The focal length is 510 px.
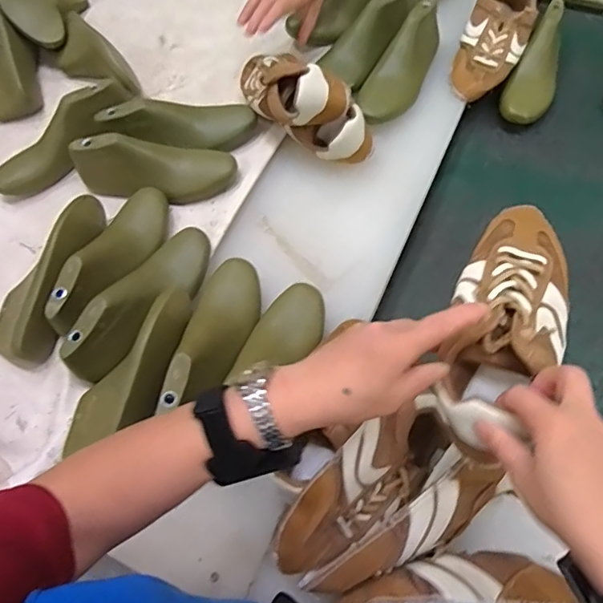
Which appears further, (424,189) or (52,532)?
(424,189)

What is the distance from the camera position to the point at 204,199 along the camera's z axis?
733mm

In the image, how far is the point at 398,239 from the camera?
693 millimetres

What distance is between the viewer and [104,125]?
28.73 inches

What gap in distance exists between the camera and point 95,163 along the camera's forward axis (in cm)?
70.6

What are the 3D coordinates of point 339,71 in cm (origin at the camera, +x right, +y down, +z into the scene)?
(6.1, -36.5, 81.6)

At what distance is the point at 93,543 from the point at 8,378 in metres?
0.37

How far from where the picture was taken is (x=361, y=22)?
788 millimetres

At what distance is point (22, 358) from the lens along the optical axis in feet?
2.04

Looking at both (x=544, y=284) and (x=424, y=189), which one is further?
(x=424, y=189)

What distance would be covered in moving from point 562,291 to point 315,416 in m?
0.23

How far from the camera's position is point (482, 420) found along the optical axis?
14.66 inches

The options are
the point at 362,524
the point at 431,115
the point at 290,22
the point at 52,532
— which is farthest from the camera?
the point at 290,22

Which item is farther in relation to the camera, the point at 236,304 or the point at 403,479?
the point at 236,304

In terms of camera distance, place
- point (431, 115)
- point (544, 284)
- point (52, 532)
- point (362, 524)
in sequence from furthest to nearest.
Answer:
1. point (431, 115)
2. point (362, 524)
3. point (544, 284)
4. point (52, 532)

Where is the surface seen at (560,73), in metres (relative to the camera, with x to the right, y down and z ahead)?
(0.435, -0.382, 0.860)

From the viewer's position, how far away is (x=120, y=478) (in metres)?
0.34

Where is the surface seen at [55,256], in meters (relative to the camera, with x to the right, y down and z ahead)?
(-0.306, -0.055, 0.640)

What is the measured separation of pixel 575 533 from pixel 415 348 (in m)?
0.14

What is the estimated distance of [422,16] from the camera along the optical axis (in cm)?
77.4

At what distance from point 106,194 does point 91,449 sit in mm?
477

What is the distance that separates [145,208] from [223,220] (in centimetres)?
10.6

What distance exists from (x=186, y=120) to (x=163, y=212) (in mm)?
142
